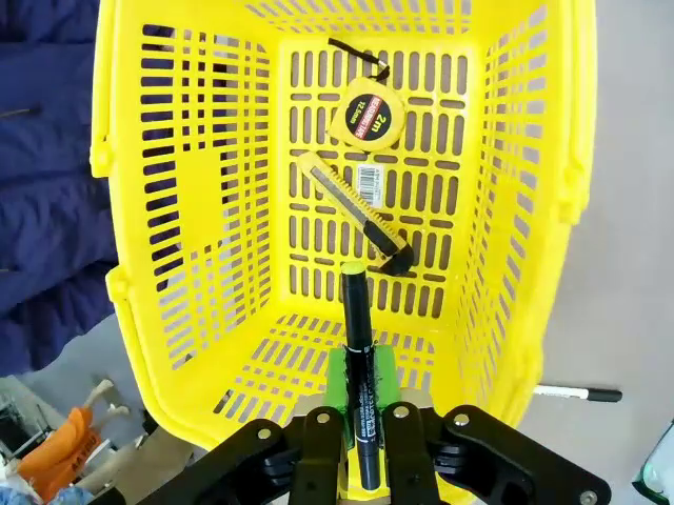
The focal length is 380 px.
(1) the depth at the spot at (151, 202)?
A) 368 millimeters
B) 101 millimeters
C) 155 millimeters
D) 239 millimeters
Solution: D)
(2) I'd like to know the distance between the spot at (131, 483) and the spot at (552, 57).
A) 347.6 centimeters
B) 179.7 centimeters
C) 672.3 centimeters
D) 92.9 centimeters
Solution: B)
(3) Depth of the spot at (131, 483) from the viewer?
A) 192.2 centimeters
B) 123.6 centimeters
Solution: B)
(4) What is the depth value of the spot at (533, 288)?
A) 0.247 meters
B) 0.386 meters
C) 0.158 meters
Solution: C)
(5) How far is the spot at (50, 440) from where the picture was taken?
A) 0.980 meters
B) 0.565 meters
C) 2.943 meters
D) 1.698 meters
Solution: D)
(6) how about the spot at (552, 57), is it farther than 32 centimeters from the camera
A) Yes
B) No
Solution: B)
